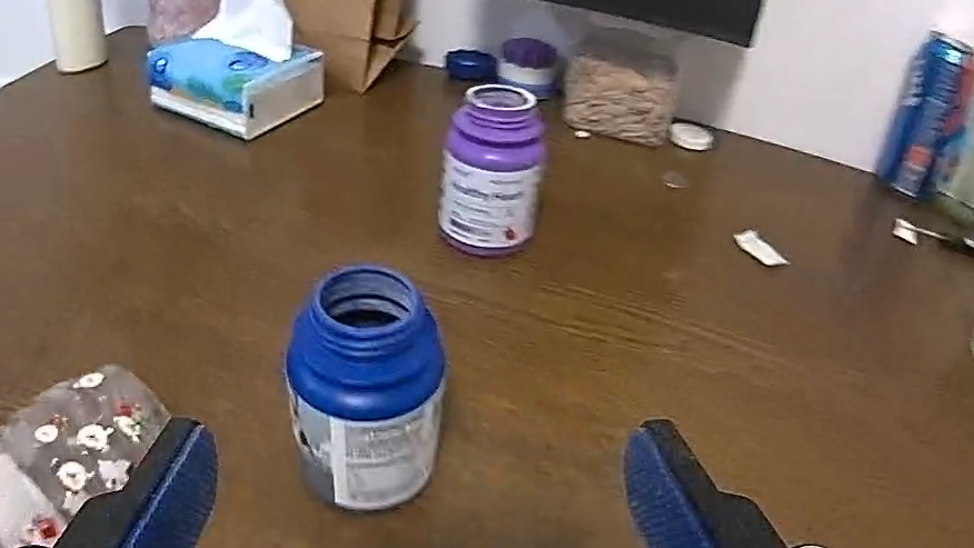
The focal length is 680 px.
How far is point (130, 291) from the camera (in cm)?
38.9
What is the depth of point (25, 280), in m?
0.388
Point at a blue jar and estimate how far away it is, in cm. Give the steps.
Pixel: (366, 349)
Opposite edges: (287, 387), (443, 387)
Span in the image = 443 - 287 = 156 px
True span ≈ 5.8 cm
Depth = focal length · true span / span in the image = 680 · 5.8 / 156 = 25.3 cm
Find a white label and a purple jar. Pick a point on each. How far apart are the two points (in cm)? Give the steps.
White label: at (484, 208), depth ≈ 41.6 cm
Purple jar: at (489, 148), depth ≈ 39.9 cm
Offset in the image plane ≈ 3.5 cm
Depth offset = 41.6 - 39.9 = 1.7 cm
Straight-line distance = √(offset in the image plane² + depth offset²) = √(3.5² + 1.7²) = 3.9 cm
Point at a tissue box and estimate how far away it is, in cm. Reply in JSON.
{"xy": [242, 92], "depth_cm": 52.7}
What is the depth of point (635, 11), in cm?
49.4
